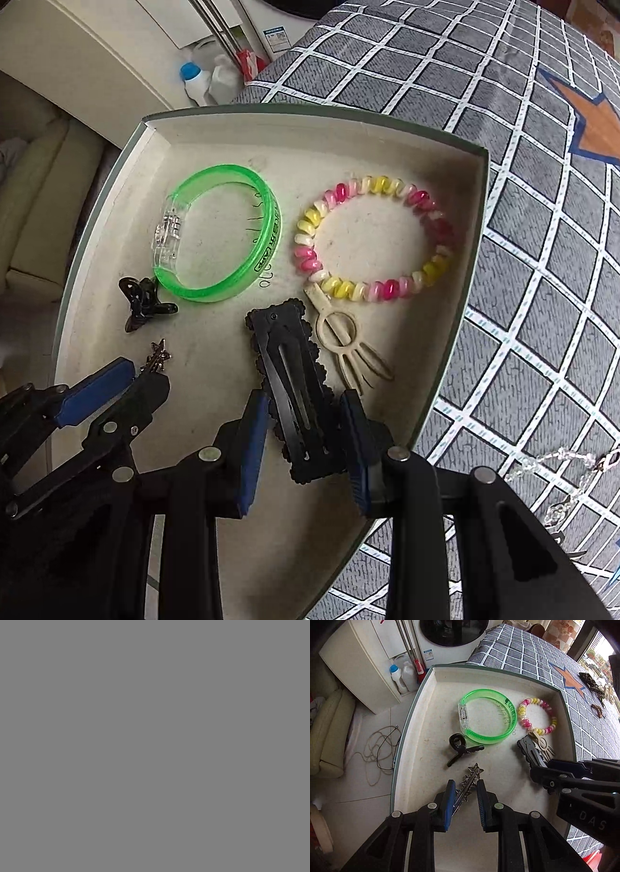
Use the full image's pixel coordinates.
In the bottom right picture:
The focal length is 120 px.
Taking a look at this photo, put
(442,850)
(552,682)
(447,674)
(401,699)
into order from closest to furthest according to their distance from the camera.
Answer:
1. (442,850)
2. (447,674)
3. (552,682)
4. (401,699)

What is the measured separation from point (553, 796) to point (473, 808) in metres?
0.115

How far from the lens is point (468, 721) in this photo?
13.5cm

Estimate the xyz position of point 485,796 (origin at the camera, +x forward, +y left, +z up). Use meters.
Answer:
(0.091, -0.015, -0.036)

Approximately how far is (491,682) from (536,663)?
0.178m

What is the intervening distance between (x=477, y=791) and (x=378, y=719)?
105.6 cm

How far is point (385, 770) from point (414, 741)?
755 mm

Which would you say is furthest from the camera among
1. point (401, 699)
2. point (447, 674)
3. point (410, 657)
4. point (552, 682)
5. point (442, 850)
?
point (401, 699)

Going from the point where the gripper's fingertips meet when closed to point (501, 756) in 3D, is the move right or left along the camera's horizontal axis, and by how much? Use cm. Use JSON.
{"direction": "right", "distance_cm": 4.3}

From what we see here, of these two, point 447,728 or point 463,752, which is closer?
point 463,752

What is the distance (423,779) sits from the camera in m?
0.134

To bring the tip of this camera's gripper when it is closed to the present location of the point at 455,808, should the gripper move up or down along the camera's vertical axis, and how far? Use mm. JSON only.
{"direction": "down", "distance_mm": 25}

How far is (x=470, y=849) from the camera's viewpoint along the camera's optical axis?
4.42 inches

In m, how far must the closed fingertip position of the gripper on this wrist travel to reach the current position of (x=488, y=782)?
0.025

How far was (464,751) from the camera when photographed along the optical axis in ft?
0.404

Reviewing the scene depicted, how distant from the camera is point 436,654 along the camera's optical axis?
0.726 metres

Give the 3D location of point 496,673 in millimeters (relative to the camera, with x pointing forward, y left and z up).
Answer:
(143, -44, 115)

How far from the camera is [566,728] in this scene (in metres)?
0.128

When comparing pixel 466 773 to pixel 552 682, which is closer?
pixel 466 773

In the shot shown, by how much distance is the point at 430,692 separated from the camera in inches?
6.22

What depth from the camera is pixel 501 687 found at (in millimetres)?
164

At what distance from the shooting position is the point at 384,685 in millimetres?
578

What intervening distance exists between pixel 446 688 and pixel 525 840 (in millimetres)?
203

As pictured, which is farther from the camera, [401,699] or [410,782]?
[401,699]

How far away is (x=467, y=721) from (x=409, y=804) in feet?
0.407

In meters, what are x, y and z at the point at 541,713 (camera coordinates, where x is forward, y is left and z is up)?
(0.155, -0.120, 0.063)

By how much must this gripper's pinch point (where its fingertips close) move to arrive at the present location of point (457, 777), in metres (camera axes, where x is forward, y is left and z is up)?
(0.003, 0.010, 0.006)
